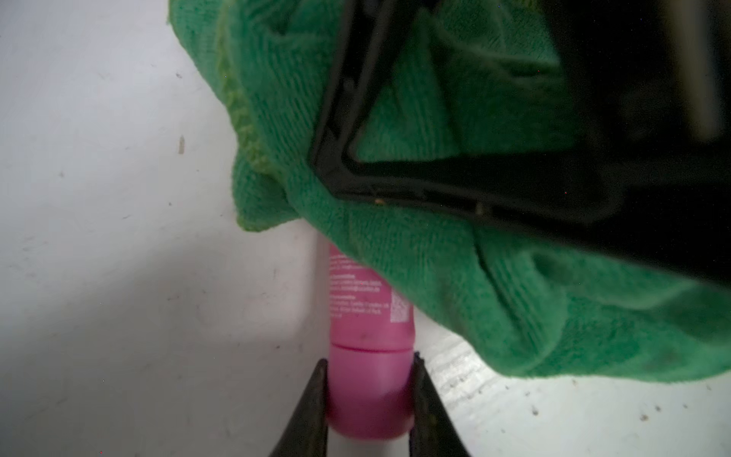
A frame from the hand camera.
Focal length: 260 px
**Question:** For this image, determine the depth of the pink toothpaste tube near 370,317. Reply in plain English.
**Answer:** The image puts the pink toothpaste tube near 370,317 at a depth of 8.2 cm.

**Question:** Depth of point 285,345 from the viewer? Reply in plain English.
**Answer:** From the lens, point 285,345 is about 9.9 cm away.

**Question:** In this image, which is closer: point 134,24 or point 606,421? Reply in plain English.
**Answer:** Of point 134,24 and point 606,421, the camera is closer to point 606,421.

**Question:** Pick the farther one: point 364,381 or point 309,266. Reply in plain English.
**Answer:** Of the two, point 364,381 and point 309,266, the farther is point 309,266.

